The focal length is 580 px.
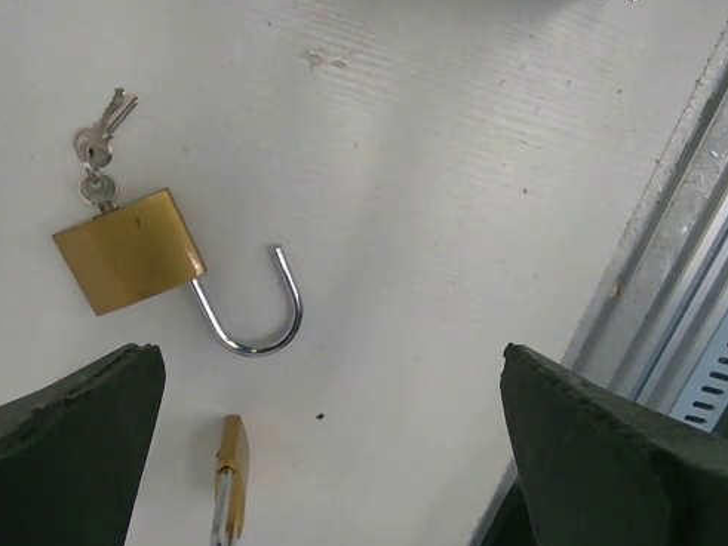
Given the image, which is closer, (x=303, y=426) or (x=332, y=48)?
(x=332, y=48)

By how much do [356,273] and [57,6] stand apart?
0.672 ft

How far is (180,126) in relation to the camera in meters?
0.300

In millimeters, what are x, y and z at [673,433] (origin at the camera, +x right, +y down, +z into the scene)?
(46, 24, 89)

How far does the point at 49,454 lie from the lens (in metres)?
0.089

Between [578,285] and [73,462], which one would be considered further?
[578,285]

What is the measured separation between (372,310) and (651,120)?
187 mm

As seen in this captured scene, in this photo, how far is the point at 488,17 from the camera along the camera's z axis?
0.303 meters

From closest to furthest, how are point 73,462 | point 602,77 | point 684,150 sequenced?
point 73,462
point 602,77
point 684,150

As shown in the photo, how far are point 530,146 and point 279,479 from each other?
25.7 cm

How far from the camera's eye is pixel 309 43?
296 millimetres

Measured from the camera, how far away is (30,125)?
0.953 feet

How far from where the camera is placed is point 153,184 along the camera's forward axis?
0.307 meters

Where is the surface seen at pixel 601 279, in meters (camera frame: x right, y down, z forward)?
(0.143, 0.004, 0.359)

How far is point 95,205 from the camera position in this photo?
30.6 cm

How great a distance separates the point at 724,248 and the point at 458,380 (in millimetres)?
179

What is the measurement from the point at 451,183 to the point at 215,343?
0.541 ft

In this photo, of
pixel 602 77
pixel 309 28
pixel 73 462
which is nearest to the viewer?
pixel 73 462

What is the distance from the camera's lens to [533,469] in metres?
0.124

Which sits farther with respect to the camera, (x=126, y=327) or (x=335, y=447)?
(x=335, y=447)

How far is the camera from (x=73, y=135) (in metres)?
0.295

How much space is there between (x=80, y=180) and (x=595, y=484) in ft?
0.959

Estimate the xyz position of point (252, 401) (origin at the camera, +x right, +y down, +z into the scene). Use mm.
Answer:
(-69, 80, 355)
